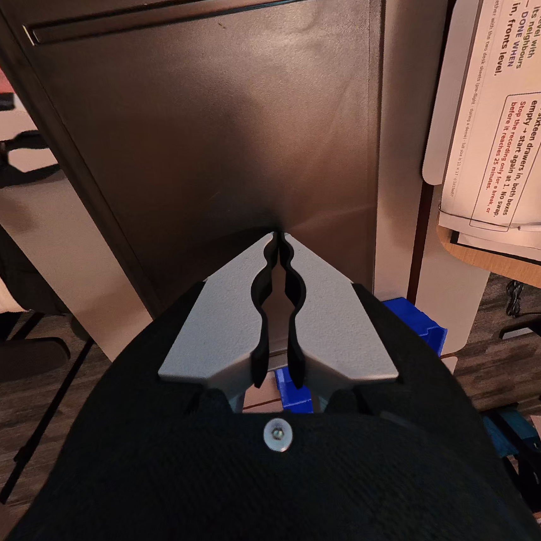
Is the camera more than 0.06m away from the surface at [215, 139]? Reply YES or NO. YES
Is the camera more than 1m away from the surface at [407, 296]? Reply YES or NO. NO
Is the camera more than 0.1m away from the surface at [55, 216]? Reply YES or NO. YES
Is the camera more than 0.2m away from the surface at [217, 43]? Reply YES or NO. NO
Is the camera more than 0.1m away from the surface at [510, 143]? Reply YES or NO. YES
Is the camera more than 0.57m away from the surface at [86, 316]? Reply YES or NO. NO
